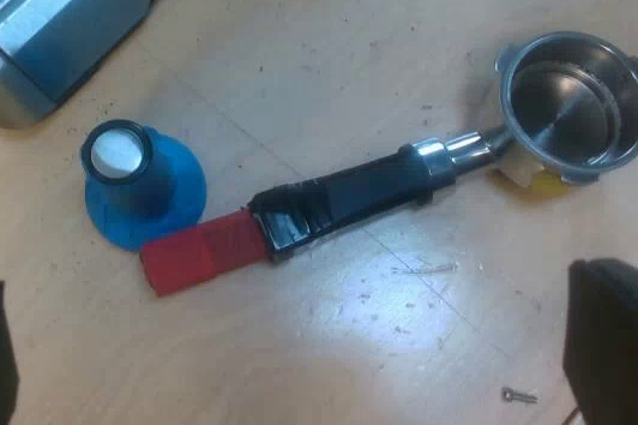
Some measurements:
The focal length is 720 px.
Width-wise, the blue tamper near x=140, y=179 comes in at 0.048 metres.
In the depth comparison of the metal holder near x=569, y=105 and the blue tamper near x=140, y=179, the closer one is the blue tamper.
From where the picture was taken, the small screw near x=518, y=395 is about 0.290 metres away.
